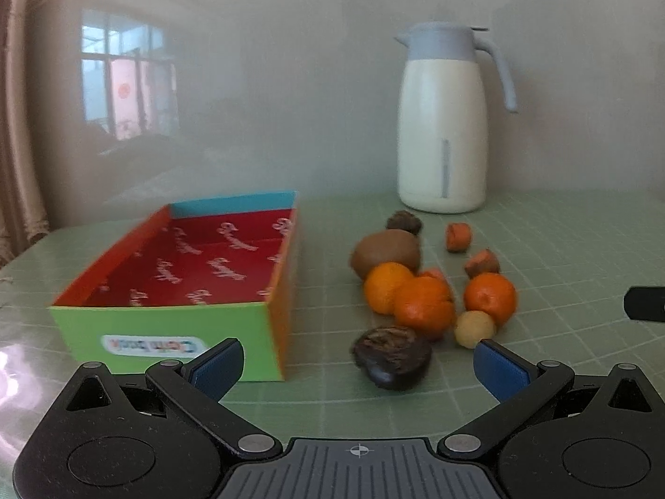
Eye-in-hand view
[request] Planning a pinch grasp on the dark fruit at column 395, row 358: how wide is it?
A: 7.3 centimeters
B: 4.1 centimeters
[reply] B
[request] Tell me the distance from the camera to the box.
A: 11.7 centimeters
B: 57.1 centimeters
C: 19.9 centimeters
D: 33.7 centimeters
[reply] D
